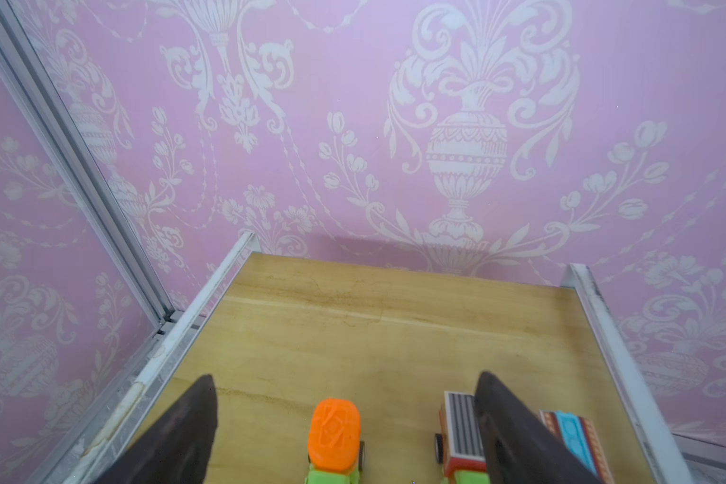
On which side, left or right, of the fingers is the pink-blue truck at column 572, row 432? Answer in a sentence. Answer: To line up with the pink-blue truck at column 572, row 432, the gripper must shift right.
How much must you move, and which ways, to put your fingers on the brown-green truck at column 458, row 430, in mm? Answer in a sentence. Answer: Expressed in the hand's own frame, the displacement to the brown-green truck at column 458, row 430 is 55 millimeters right, 70 millimeters down and 32 millimeters forward.
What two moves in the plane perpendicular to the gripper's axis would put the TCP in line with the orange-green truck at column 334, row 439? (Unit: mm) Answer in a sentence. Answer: The sideways and vertical offset from the gripper's axis to the orange-green truck at column 334, row 439 is 5 millimeters left and 77 millimeters down.
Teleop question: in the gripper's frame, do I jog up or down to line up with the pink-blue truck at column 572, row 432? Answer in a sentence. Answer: In gripper coordinates, pointing straight at the pink-blue truck at column 572, row 432 requires the gripper to move down.
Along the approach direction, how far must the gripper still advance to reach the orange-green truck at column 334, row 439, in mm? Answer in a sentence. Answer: Depth-wise, along the approach, the orange-green truck at column 334, row 439 lies in front of the fingers by 32 millimeters.
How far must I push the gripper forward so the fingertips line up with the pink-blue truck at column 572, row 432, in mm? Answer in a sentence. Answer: The pink-blue truck at column 572, row 432 lies ahead of the gripper tips, along the gripper axis, by 31 millimeters.
